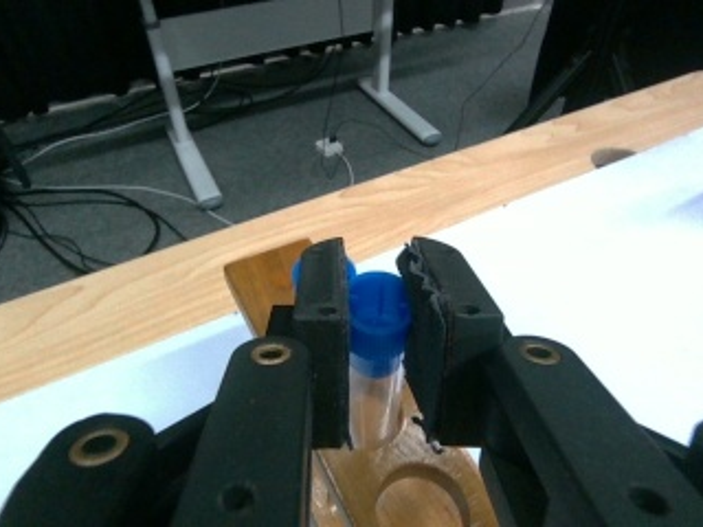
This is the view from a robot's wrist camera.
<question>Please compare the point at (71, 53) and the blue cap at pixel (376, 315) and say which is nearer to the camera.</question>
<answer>The blue cap at pixel (376, 315).</answer>
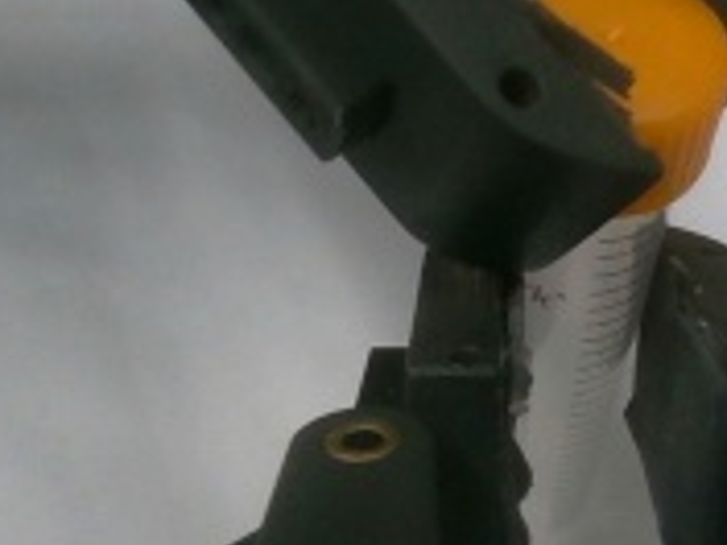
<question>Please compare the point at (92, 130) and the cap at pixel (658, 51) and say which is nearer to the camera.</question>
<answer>The cap at pixel (658, 51).</answer>
